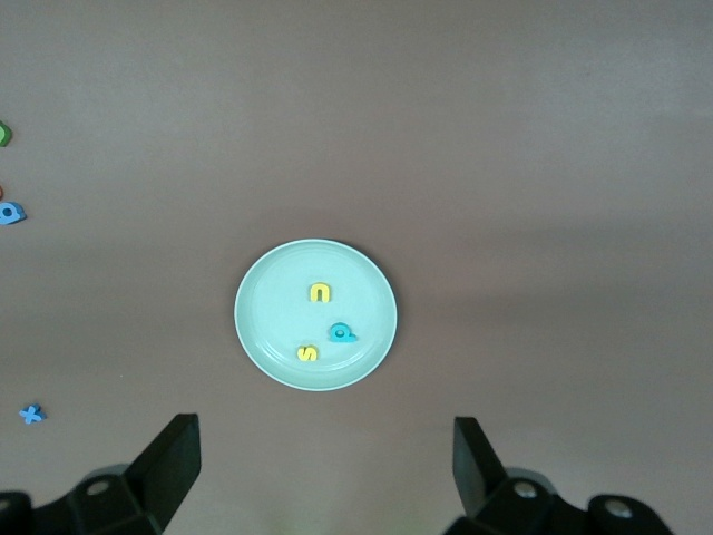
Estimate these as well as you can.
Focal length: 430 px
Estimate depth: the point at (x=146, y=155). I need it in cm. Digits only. 50.1
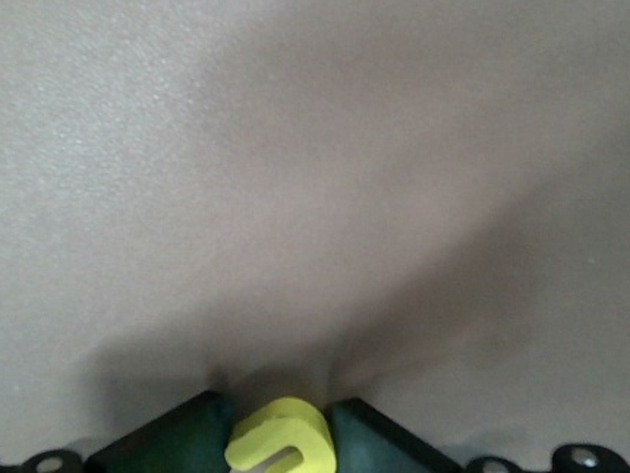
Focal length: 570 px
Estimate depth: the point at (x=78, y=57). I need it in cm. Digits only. 12.6
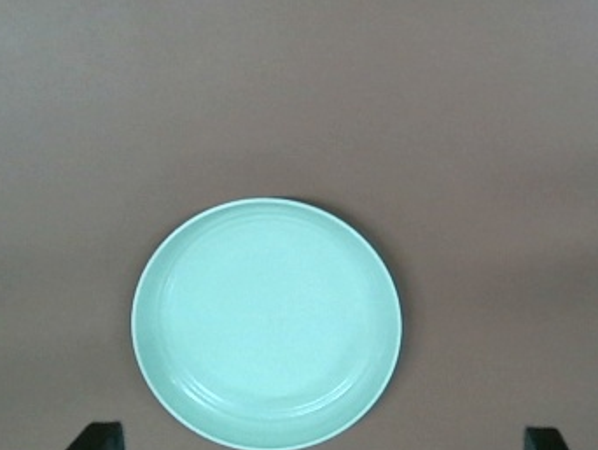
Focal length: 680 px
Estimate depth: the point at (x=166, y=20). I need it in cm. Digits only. 48.6
